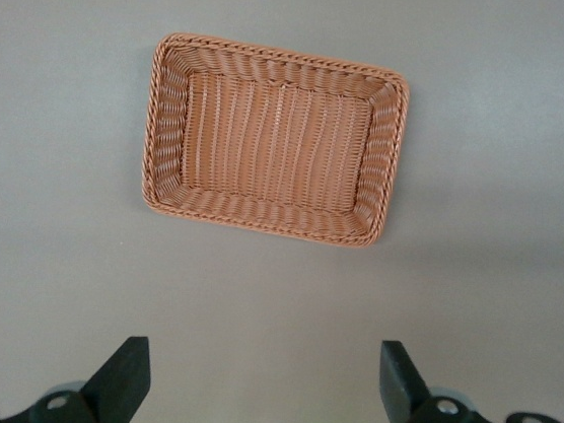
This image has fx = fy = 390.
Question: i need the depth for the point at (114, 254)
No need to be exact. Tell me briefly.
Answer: The camera sees the point at (114, 254) at a depth of 64 centimetres.

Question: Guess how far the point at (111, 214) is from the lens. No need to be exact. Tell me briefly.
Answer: The camera sees the point at (111, 214) at a depth of 63 centimetres.

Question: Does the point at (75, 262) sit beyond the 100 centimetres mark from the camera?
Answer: nope

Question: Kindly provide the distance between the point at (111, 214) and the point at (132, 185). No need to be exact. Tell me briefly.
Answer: The straight-line distance between the point at (111, 214) and the point at (132, 185) is 6 centimetres.

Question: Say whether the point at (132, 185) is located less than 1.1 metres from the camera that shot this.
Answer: yep

